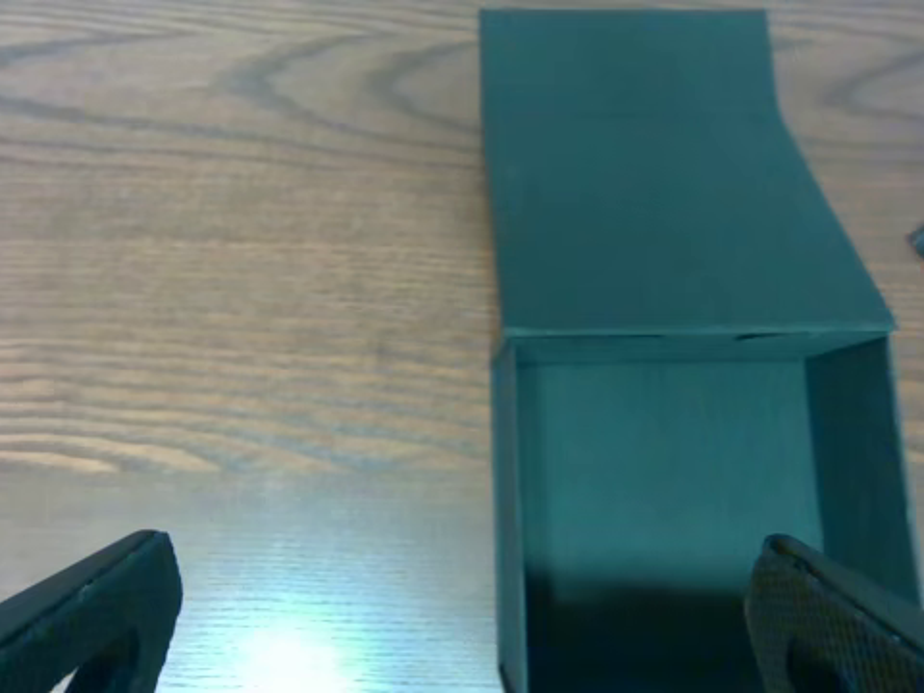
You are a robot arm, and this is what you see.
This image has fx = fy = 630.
### what sideways move puts the gripper in line with the dark teal matte box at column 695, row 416 (mm)? Reply in plain English.
For the fingers to line up with the dark teal matte box, the hand should shift 145 mm right.

### Determine the axial distance between the fingertips and the dark teal matte box. In mm, please. Reply in plain English.
Looking down the gripper's axis, the fingertips are behind the dark teal matte box by 254 mm.

